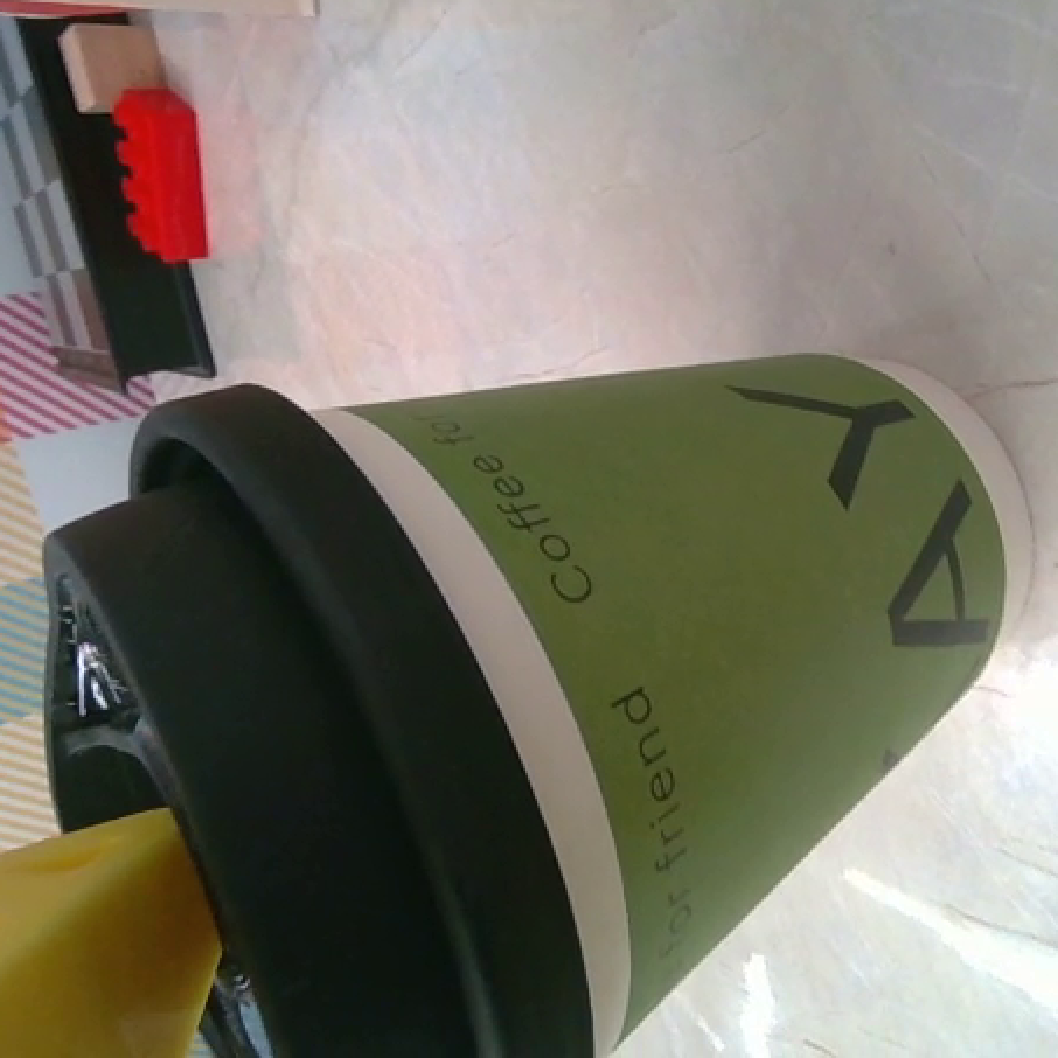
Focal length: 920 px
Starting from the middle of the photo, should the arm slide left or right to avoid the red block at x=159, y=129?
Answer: Right
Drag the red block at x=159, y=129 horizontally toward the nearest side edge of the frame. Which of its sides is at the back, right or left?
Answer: Right
